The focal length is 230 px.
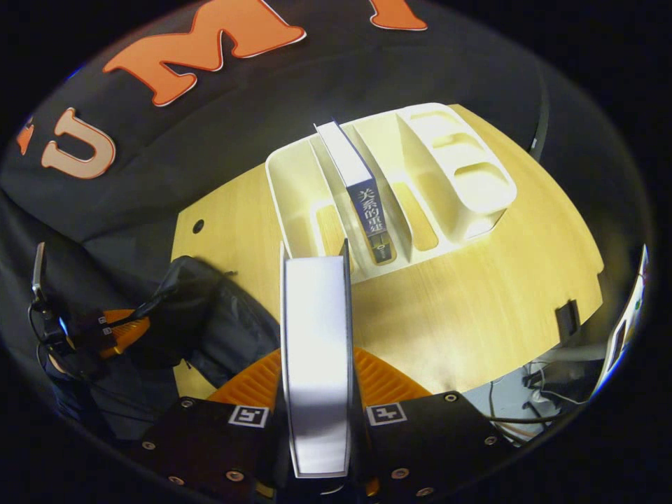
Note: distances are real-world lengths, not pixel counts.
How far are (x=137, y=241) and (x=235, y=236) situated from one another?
2.006 ft

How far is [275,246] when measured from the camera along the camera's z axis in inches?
19.48

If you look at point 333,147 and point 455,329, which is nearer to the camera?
point 333,147

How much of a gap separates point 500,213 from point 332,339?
32.4cm

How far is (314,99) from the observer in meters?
0.431

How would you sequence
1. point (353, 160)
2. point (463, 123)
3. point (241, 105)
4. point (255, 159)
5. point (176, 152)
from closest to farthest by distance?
point (353, 160) → point (463, 123) → point (241, 105) → point (176, 152) → point (255, 159)

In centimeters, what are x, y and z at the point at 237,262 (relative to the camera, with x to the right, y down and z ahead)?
(-24.1, 2.8, 51.5)

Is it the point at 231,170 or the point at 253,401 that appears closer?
the point at 253,401

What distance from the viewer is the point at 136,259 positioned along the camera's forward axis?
28.32 inches

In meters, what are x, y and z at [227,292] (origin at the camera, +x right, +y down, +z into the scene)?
(-0.234, 0.100, 0.438)

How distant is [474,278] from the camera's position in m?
0.330

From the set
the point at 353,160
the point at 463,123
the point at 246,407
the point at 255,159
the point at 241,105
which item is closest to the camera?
the point at 246,407

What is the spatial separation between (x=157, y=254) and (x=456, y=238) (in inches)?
43.43

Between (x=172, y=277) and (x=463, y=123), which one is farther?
(x=172, y=277)

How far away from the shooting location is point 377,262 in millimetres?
388

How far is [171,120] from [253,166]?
32.5cm

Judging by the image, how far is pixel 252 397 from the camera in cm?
7.2

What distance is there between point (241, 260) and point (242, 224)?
0.394 ft

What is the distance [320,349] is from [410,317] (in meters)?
0.286

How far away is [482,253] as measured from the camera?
1.115 feet

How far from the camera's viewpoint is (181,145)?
1.386ft

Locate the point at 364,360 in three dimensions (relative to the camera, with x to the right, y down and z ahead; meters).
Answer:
(0.017, 0.067, 0.109)

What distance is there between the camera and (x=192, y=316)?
1.255 feet
